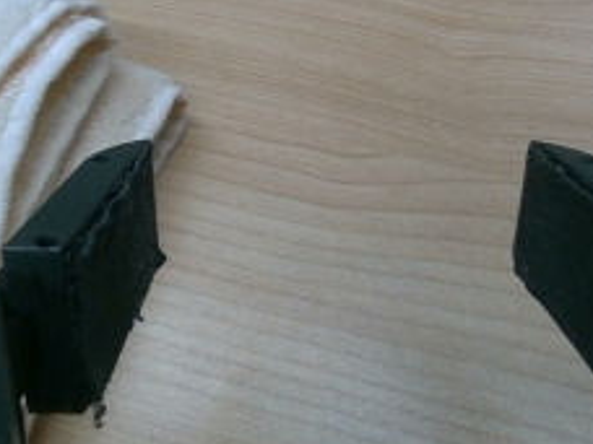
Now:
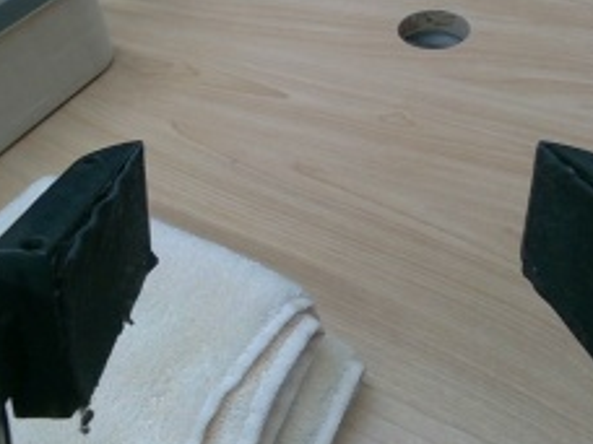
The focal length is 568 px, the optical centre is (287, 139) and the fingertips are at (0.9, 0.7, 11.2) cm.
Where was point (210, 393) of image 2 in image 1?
out of view
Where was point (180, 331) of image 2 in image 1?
out of view
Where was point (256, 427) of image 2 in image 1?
[18, 134]
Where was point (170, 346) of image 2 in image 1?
out of view
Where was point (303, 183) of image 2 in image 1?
out of view
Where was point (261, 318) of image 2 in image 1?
[21, 16]
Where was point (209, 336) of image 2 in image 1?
out of view
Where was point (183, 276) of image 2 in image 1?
out of view
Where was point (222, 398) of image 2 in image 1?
out of view
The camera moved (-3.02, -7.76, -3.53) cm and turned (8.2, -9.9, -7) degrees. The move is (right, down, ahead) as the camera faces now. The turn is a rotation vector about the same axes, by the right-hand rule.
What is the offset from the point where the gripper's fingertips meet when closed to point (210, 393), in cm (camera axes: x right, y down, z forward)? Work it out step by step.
Same point in image 1: out of view, so can't triangulate
Depth: about 18.1 cm
Right of the camera = (x - centre x) * depth / focal length = (210 - 287) * 18.1 / 568 = -2.5 cm
Down from the camera = (y - centre y) * depth / focal length = (393 - 139) * 18.1 / 568 = 8.1 cm
Offset = (right, down, depth) - fingertips = (-2.5, 8.1, 18.1) - (0.9, 0.7, 11.2) = (-3.4, 7.4, 6.9) cm
Between the fingers? no
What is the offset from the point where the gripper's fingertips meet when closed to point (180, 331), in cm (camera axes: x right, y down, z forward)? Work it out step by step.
Same point in image 1: out of view, so can't triangulate
Depth: about 19.8 cm
Right of the camera = (x - centre x) * depth / focal length = (180 - 287) * 19.8 / 568 = -3.7 cm
Down from the camera = (y - centre y) * depth / focal length = (331 - 139) * 19.8 / 568 = 6.7 cm
Offset = (right, down, depth) - fingertips = (-3.7, 6.7, 19.8) - (0.9, 0.7, 11.2) = (-4.6, 6.0, 8.6) cm
Between the fingers? no
